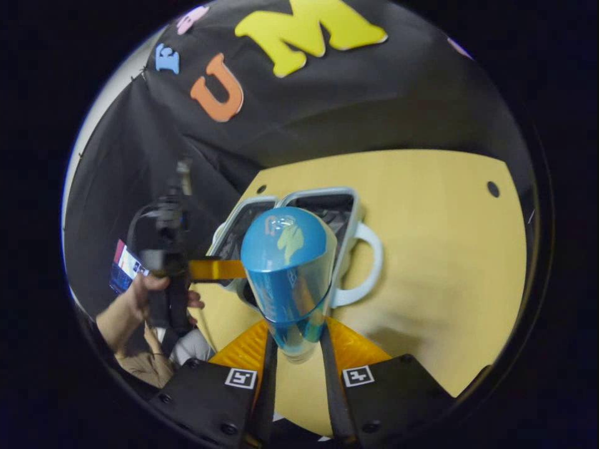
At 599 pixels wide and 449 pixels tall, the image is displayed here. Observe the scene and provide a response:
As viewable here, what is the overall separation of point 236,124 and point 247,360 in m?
0.750

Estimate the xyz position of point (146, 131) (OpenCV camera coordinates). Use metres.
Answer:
(-0.581, -0.429, 0.547)

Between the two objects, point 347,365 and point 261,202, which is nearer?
point 347,365

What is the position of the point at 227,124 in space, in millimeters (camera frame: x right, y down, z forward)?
(-247, -407, 614)

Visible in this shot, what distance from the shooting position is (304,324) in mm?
80

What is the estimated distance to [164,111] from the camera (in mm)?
508

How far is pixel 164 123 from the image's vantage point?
1.796ft

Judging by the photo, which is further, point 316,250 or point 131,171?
point 131,171

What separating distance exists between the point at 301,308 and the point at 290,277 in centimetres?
2.1

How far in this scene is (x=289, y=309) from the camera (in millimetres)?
71

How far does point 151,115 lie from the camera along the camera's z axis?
49.7 centimetres

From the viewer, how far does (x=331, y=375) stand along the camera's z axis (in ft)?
0.211

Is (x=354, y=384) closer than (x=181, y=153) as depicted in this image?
Yes

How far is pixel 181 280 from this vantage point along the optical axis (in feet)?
0.741

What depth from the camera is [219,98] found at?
0.523 metres

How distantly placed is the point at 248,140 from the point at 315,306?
74.4cm

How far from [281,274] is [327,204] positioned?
1.347ft

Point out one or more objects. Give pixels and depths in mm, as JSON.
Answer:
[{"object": "glossy translucent blue bottle", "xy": [290, 280], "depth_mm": 62}]
